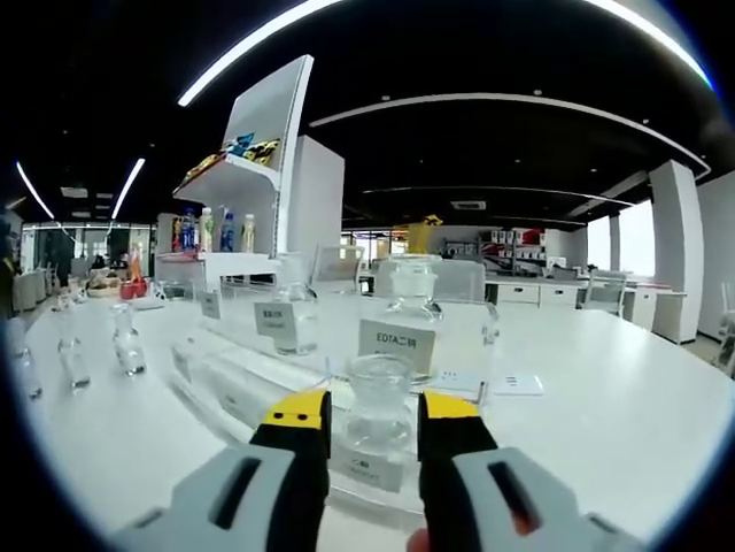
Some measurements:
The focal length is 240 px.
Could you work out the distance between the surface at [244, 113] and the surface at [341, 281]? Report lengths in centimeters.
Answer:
about 154.6 centimeters
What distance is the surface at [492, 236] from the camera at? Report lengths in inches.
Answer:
about 213.3 inches
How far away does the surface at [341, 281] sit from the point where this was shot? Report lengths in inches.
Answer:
about 81.4 inches
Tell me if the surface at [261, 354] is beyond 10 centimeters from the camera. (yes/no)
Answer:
yes
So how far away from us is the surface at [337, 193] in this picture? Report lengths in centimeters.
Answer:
about 353.3 centimeters
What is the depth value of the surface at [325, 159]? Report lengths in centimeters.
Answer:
about 319.2 centimeters
